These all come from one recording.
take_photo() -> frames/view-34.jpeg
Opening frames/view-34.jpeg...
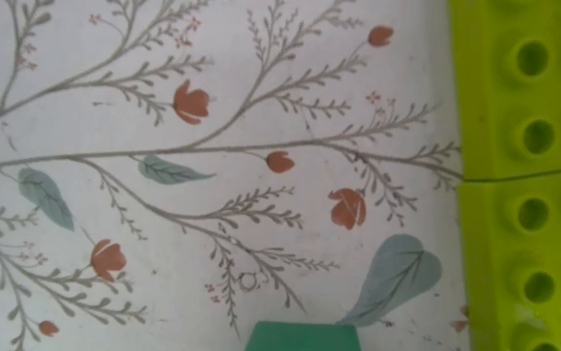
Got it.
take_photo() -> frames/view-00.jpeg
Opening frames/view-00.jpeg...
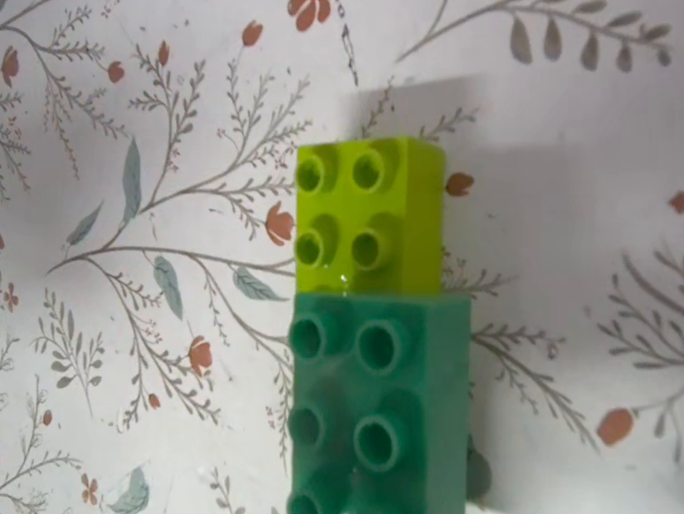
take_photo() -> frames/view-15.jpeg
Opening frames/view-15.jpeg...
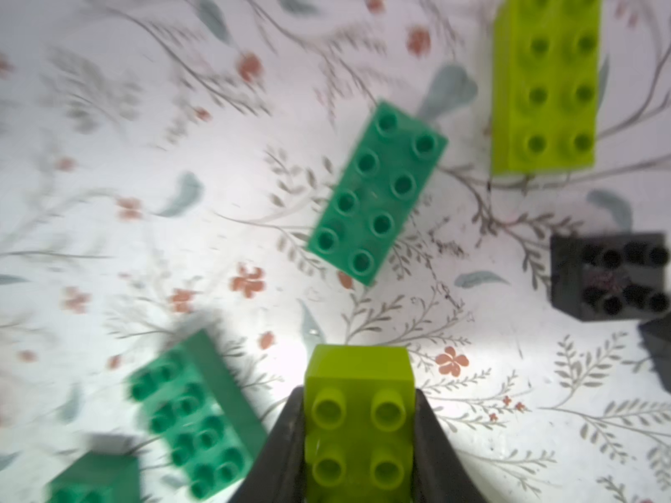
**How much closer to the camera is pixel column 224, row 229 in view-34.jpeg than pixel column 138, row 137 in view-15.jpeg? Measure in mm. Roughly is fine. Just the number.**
39

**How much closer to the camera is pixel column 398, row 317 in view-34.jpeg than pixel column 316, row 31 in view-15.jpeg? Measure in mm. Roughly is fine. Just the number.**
28

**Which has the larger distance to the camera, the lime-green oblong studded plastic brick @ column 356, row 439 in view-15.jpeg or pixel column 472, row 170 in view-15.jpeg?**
pixel column 472, row 170 in view-15.jpeg

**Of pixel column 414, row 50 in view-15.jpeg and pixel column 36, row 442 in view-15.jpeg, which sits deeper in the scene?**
pixel column 36, row 442 in view-15.jpeg

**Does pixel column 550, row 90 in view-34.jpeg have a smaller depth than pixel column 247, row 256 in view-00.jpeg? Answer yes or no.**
Yes.

